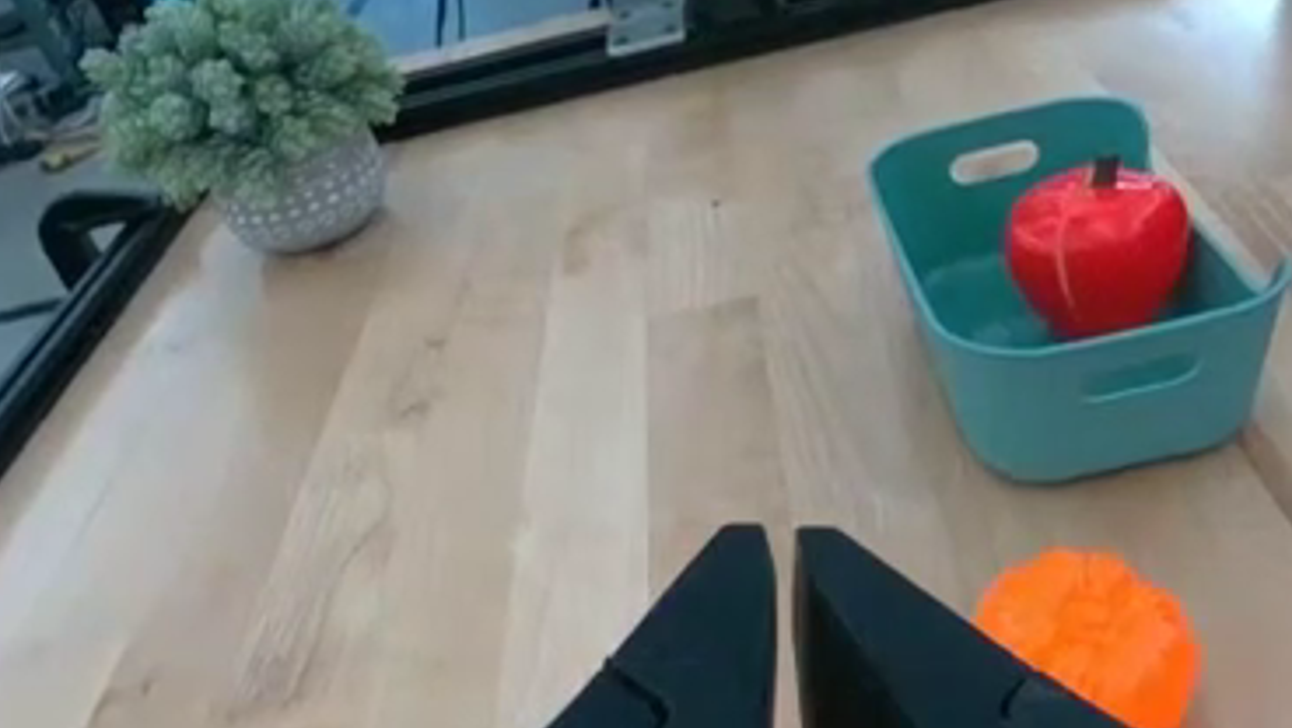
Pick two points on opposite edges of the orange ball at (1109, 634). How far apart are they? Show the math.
Actual span: about 4.8 cm
Opposite edges: (1009, 570), (1192, 686)
Span in pixels = sqrt((1192 - 1009)^2 + (686 - 570)^2) = 217 px
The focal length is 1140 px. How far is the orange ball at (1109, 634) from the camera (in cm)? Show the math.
Depth = focal length * actual span / span in pixels = 1140 * 4.8 / 217 = 25.2 cm
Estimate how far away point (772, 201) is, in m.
0.548
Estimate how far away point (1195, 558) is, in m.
0.315
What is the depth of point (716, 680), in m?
0.073
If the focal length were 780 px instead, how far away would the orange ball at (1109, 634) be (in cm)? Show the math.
Depth = focal length * actual span / span in pixels = 780 * 4.8 / 217 = 17.3 cm
